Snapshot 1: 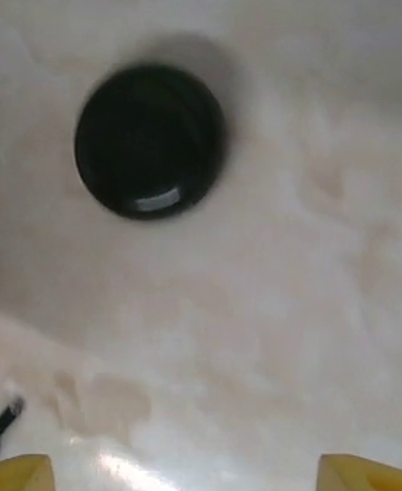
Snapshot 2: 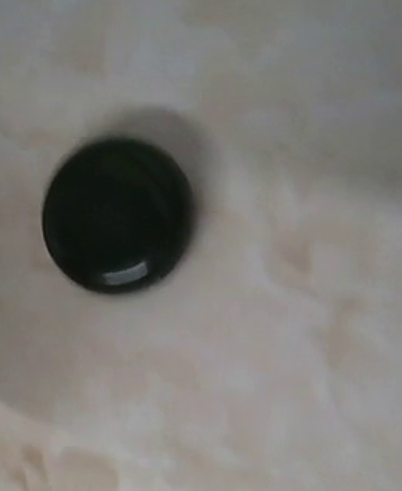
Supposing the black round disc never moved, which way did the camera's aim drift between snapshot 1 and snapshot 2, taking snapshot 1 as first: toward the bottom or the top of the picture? the top
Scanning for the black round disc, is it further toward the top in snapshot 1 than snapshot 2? yes
